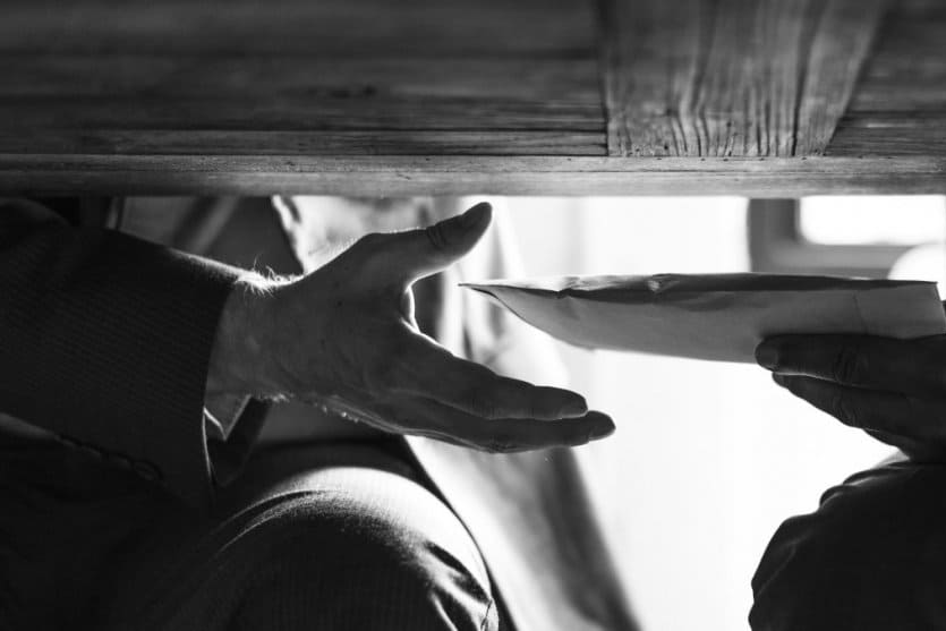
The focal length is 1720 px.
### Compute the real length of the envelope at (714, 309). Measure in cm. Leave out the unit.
22.5

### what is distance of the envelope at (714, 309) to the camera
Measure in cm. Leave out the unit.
79.8

